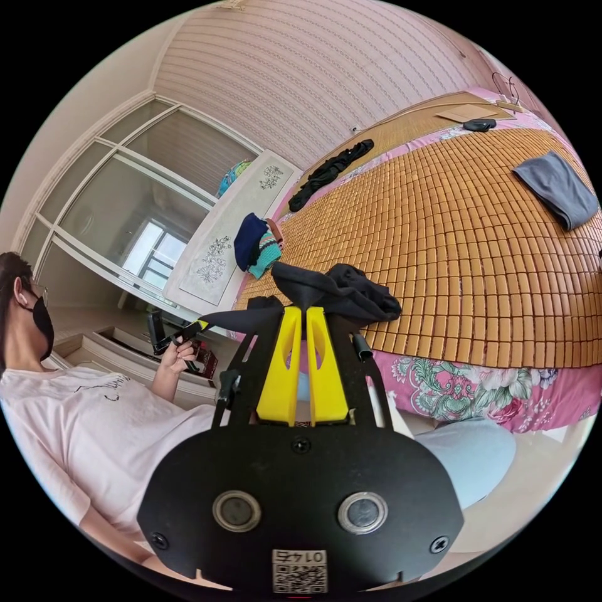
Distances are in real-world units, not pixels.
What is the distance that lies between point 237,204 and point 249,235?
2.162 feet

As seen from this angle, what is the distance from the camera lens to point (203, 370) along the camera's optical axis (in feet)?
10.649

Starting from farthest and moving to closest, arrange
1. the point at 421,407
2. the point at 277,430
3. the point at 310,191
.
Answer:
1. the point at 310,191
2. the point at 421,407
3. the point at 277,430

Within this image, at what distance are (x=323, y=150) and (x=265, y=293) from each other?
1684mm

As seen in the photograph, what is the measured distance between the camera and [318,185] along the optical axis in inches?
39.03

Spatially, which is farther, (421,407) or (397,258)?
(397,258)

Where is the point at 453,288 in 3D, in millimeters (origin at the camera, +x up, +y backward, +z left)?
(33, -252, -285)

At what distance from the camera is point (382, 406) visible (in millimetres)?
59

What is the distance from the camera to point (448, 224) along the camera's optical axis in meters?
0.295

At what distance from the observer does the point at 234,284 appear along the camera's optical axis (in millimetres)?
1317

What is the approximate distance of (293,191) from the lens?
4.806ft

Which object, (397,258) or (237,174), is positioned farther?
(237,174)

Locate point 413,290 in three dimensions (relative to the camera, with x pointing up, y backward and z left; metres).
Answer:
(0.035, -0.321, -0.235)

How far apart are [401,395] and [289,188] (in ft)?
6.379

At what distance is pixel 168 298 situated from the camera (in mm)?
1082

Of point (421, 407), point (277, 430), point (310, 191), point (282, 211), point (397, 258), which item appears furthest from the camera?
point (282, 211)

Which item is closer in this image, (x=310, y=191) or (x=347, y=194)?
(x=347, y=194)

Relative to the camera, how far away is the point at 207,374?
300.9cm

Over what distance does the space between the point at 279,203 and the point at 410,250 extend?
1538 millimetres

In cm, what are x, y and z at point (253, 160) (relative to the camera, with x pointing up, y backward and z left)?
(151.2, -142.0, 48.8)

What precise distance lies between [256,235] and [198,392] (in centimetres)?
234.6

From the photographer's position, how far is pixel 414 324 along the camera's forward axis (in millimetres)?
291

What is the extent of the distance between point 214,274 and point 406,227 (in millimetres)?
1267
